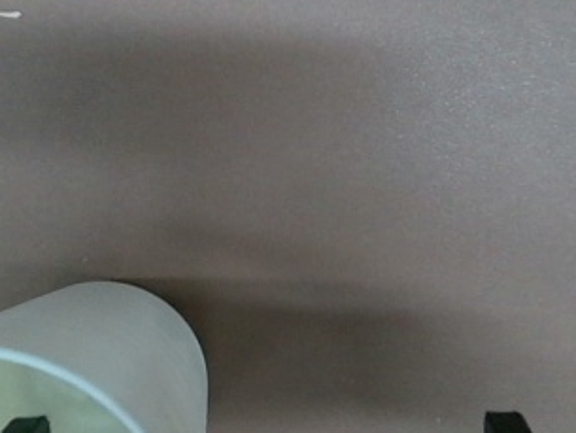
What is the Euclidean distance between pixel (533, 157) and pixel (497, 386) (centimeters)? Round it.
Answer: 6
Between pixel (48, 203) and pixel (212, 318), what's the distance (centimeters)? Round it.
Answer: 5
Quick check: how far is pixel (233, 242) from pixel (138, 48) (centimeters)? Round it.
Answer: 6
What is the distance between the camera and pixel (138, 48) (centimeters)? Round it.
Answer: 19
